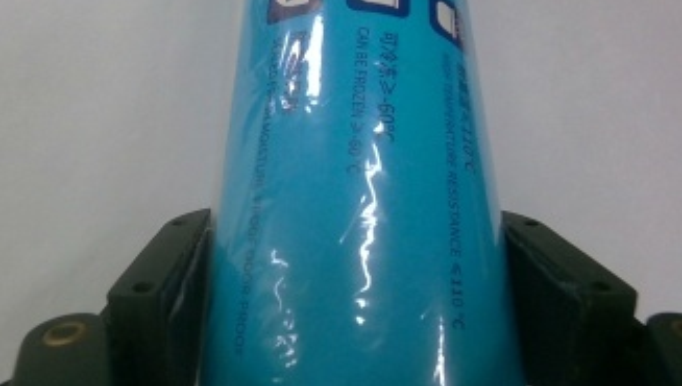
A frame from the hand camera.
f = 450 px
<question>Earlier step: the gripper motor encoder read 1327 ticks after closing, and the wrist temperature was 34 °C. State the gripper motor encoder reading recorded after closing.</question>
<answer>1327 ticks</answer>
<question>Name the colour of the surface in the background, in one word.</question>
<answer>White</answer>
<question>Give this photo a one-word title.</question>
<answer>Packaging</answer>
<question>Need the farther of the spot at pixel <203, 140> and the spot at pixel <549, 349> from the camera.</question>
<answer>spot at pixel <203, 140></answer>
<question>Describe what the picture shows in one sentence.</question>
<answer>A shiny blue plastic-wrapped roll or package with printed text lies between two black gripper fingers on a plain pale surface.</answer>
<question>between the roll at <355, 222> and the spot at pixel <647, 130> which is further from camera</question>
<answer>spot at pixel <647, 130></answer>
